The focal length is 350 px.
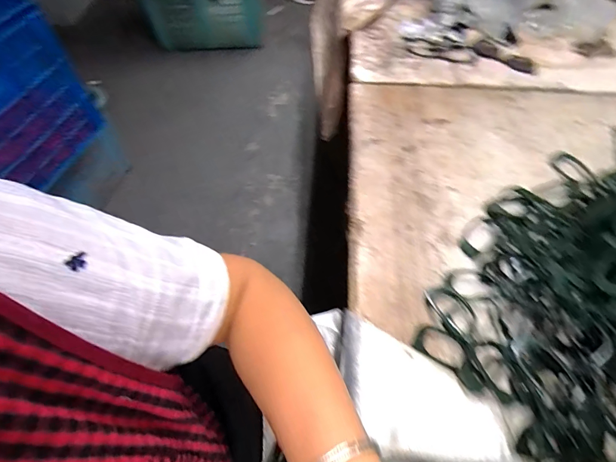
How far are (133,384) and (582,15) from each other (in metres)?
1.076

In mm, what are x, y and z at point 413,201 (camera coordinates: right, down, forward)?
(166, -47, 556)

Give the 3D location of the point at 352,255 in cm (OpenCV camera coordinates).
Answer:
(6.3, 3.5, 50.3)

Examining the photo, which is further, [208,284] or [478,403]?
[478,403]

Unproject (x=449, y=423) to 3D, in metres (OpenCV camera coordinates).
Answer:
(0.151, 0.205, 0.376)

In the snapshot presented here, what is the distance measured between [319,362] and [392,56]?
27.87 inches

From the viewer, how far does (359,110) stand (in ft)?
2.185

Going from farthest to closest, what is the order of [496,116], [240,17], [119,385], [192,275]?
[240,17] > [496,116] > [192,275] > [119,385]

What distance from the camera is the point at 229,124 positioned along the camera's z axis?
1965 mm

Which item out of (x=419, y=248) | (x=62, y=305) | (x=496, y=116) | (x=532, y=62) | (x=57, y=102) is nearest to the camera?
(x=62, y=305)

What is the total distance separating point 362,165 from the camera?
59.7 cm

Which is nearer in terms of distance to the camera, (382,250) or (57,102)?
(382,250)

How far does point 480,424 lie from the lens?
376 millimetres

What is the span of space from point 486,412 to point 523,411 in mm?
46

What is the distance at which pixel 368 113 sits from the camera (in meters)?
0.665

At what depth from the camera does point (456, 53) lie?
2.477 ft

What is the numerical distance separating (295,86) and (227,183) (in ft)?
2.497

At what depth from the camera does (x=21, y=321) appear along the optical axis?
0.514 ft

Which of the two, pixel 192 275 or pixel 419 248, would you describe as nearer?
pixel 192 275

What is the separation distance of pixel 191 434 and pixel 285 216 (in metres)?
1.363

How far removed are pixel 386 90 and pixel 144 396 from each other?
2.203 feet

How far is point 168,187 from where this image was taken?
1.714 metres

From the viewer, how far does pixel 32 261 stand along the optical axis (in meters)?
0.177
